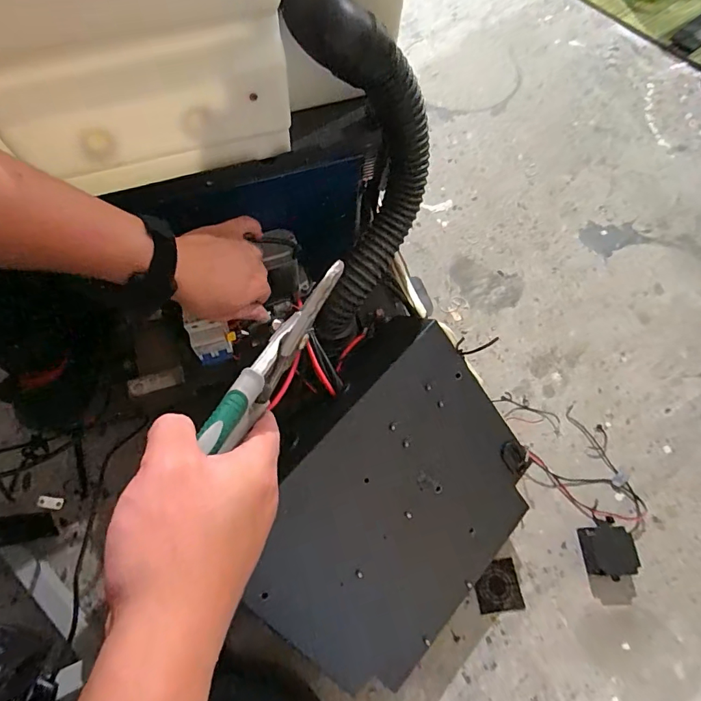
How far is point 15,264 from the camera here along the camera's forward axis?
0.857ft

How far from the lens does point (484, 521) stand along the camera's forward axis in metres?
0.576

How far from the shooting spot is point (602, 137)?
3.165 ft

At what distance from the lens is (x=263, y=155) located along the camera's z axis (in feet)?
1.348

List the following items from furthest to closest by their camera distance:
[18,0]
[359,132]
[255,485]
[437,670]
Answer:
[437,670], [359,132], [18,0], [255,485]

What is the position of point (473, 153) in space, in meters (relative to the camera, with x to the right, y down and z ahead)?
(0.254, -0.413, 0.939)

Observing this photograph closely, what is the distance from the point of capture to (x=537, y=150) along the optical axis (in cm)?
94.5

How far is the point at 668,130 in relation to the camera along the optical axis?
3.254 ft

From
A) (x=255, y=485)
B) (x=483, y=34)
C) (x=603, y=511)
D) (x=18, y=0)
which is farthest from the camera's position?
(x=483, y=34)

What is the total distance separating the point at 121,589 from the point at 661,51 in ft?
4.783

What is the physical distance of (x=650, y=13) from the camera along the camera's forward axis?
1125 mm

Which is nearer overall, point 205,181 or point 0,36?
point 0,36

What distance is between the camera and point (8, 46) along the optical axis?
254mm

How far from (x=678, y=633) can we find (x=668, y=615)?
0.066 feet

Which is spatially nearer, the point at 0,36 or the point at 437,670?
the point at 0,36

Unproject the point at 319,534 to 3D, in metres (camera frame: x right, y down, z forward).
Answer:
(-0.034, 0.185, 0.470)

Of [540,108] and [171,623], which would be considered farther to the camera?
[540,108]

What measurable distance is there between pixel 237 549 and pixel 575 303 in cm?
78.9

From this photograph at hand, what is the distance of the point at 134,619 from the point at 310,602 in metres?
0.353

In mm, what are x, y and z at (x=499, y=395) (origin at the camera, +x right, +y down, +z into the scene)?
(237, 69, 753)

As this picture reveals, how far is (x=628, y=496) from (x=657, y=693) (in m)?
0.231

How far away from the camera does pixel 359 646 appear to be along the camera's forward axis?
50.6 cm

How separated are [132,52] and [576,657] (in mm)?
809
